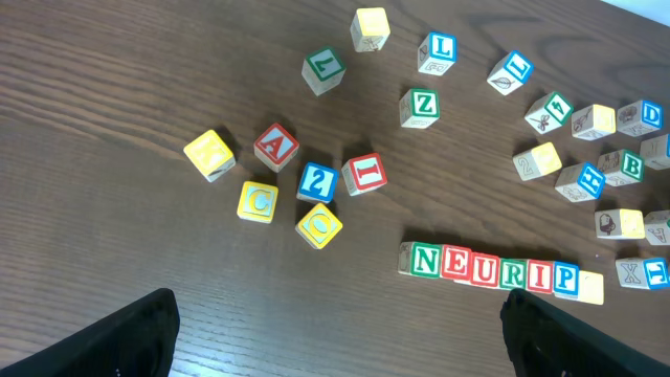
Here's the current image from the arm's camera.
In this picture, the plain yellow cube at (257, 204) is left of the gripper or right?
Looks like left.
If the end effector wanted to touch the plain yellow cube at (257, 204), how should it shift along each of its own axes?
It's 67 millimetres left, 66 millimetres down and 181 millimetres forward in the gripper's frame.
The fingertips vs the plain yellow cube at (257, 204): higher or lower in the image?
The fingertips are lower in the image.
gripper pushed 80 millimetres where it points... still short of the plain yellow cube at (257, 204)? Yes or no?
Yes.
